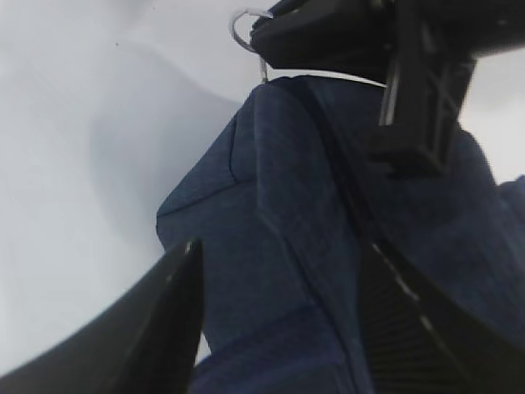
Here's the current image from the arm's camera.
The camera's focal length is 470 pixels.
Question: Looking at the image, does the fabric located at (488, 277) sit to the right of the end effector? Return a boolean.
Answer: True

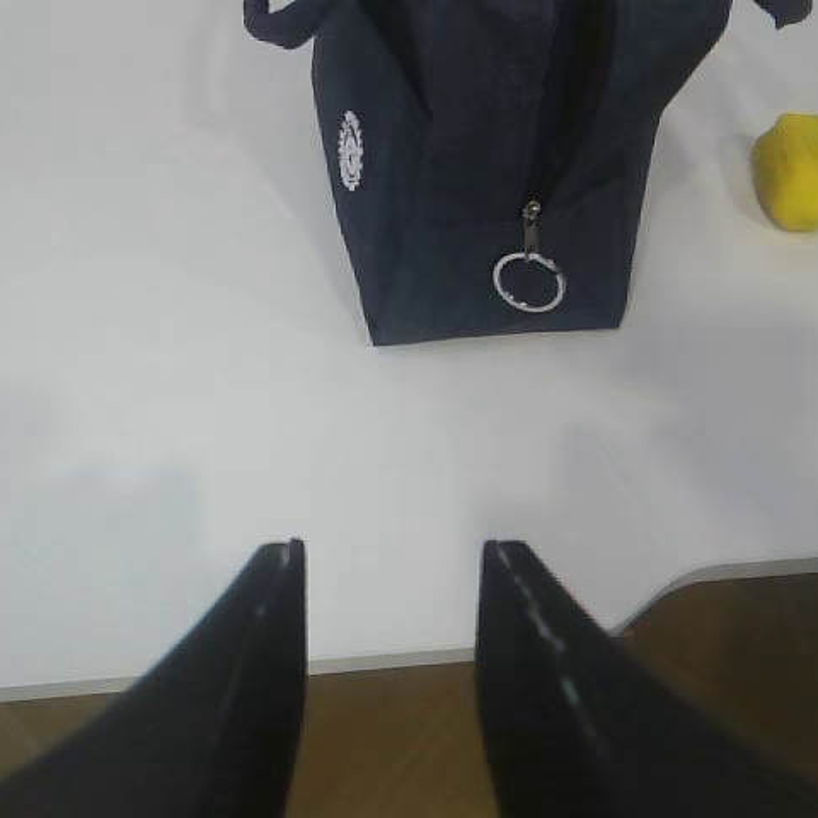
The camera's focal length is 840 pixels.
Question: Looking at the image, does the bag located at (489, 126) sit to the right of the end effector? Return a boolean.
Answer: True

